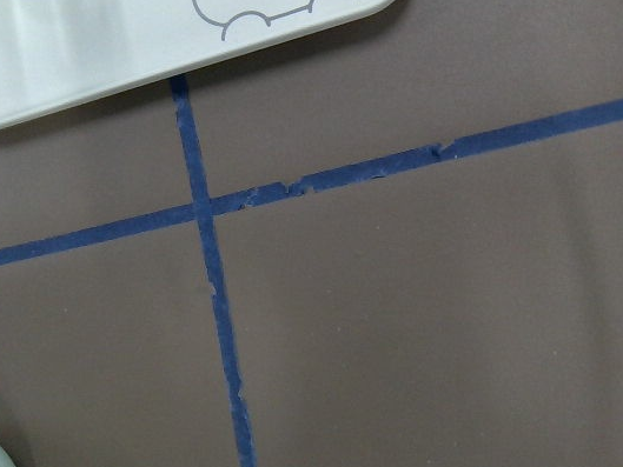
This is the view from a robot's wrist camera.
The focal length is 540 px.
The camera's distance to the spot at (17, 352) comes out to 33.2 cm.
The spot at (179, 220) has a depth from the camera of 30.9 cm.
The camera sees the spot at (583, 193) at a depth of 26.1 cm.
